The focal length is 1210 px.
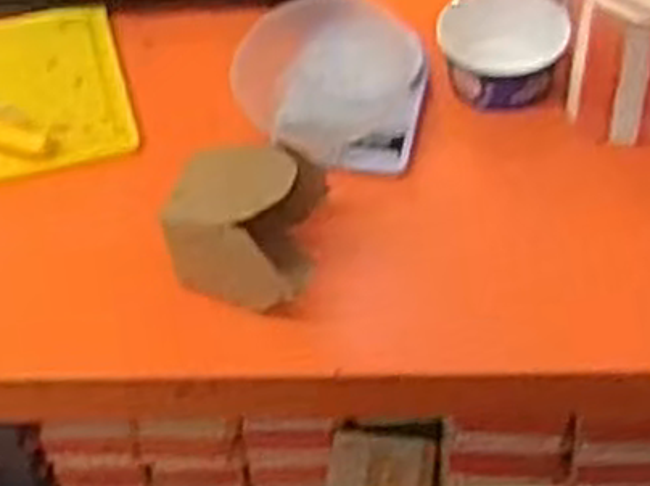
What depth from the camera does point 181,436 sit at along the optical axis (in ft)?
4.897

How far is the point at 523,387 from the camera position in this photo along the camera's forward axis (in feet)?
4.210

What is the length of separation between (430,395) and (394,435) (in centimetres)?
8.4

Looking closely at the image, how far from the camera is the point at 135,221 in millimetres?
1215

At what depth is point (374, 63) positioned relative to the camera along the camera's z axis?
3.883 feet

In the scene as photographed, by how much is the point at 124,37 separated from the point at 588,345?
597 millimetres

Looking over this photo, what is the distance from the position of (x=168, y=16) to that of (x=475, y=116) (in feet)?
1.196

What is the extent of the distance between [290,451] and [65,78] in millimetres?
518

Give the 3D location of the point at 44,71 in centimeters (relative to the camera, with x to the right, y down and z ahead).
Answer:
(-30.3, -18.4, 130.9)

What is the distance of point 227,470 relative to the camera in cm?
149.6

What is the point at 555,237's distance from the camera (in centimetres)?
123.4

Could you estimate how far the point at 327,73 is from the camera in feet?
3.962

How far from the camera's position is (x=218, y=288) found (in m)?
1.042

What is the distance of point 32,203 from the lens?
120.9cm

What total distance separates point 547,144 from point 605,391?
256mm

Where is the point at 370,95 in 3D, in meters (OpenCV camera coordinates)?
(0.044, -0.143, 1.188)

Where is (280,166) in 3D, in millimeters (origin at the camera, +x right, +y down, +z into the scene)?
(-38, -64, 1026)

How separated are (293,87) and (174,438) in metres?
0.508
